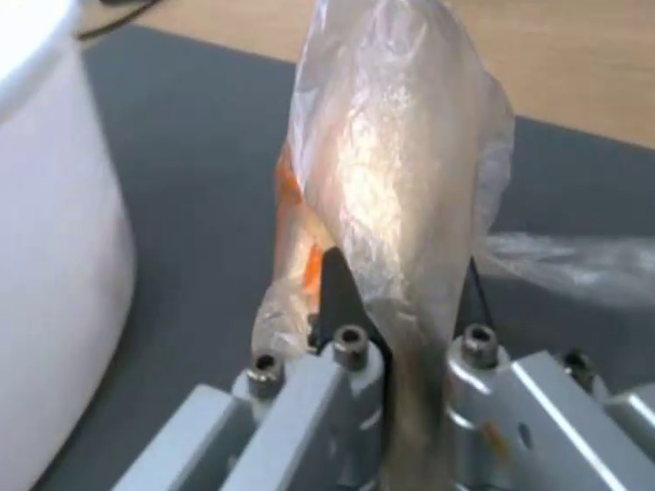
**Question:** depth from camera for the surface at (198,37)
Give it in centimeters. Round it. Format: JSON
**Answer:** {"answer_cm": 37}

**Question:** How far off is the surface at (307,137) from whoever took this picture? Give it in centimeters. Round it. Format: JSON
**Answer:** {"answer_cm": 14}

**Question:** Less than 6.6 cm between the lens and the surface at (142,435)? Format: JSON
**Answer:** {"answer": false}

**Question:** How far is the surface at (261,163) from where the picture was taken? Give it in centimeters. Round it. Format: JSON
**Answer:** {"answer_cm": 24}

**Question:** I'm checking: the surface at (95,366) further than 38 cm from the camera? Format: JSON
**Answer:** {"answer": false}

